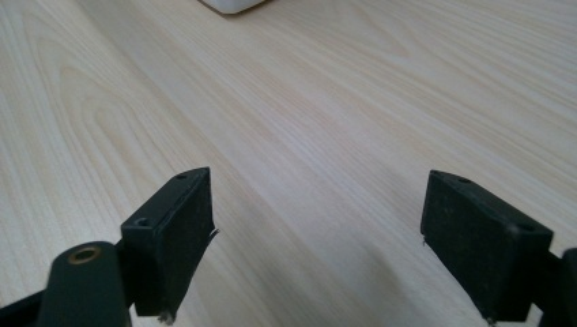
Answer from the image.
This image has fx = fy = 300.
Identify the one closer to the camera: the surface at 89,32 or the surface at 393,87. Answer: surface at 393,87
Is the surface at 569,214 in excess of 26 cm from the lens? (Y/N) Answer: N
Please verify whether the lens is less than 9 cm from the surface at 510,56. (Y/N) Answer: N
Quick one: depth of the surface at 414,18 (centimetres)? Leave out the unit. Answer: 21.1
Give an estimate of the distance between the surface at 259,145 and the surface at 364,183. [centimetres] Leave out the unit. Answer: 5.7
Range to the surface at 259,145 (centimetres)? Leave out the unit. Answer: 15.6
